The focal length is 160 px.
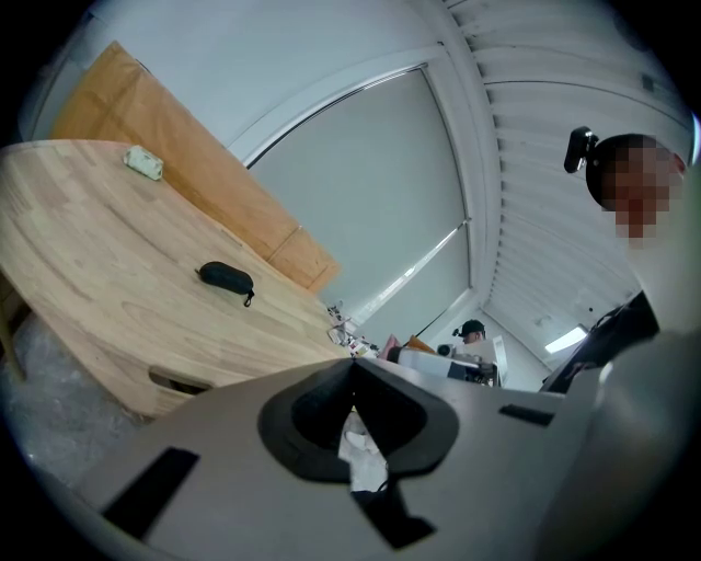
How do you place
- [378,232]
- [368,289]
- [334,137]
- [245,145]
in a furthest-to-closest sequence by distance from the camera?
[368,289]
[378,232]
[334,137]
[245,145]

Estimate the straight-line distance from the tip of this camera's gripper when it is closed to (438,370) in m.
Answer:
0.081

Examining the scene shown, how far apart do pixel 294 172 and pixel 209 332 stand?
3.163 feet

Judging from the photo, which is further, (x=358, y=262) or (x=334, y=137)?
(x=358, y=262)

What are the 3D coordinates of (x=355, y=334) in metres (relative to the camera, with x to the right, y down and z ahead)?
(0.054, 0.712, 2.021)

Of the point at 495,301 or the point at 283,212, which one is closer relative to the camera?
the point at 283,212

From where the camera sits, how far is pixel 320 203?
1044mm

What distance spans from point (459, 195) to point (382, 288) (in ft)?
4.629

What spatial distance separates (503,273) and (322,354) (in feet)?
10.890

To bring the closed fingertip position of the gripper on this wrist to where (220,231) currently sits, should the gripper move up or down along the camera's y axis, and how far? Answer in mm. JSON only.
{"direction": "up", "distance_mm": 255}

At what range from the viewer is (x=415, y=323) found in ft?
8.705

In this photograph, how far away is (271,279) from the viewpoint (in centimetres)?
70.4

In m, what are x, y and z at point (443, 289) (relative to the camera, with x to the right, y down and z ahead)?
(1.497, 0.183, 2.481)

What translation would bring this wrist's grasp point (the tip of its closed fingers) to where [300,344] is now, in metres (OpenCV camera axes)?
(-0.181, 0.174, 0.420)

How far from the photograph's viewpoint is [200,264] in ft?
1.215

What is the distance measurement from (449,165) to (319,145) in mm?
1311

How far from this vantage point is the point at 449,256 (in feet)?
6.838

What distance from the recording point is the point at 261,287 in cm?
58.7

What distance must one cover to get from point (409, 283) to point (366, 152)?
1472mm

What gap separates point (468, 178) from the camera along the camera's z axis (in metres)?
1.396

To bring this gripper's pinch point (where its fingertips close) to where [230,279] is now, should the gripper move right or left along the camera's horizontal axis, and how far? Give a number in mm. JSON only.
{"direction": "left", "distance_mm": 335}

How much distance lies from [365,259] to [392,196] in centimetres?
58.4

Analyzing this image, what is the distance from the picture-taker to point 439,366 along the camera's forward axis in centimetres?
13.0

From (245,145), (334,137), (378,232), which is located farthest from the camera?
(378,232)

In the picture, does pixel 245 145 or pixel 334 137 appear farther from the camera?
pixel 334 137

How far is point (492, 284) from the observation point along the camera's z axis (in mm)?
2791

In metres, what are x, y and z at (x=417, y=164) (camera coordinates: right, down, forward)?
(0.567, -0.968, 1.182)
